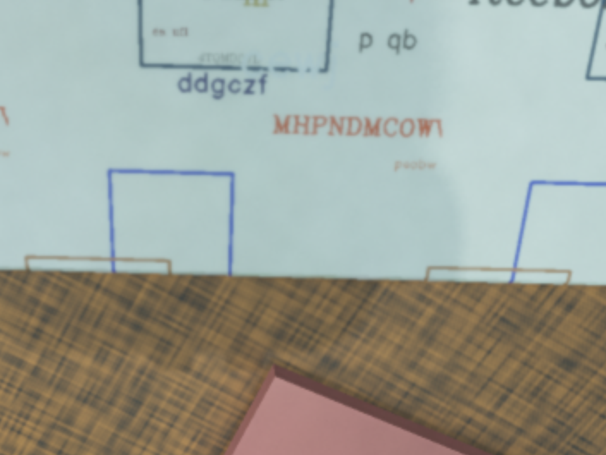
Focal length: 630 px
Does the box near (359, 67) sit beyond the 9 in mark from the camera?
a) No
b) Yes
a
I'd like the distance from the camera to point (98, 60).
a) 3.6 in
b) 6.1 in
a
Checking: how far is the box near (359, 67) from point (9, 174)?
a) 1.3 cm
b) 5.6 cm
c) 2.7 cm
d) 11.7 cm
b
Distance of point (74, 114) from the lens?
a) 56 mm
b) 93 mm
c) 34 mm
b
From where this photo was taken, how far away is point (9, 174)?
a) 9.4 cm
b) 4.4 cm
a
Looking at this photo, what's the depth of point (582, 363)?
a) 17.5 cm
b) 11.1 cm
a
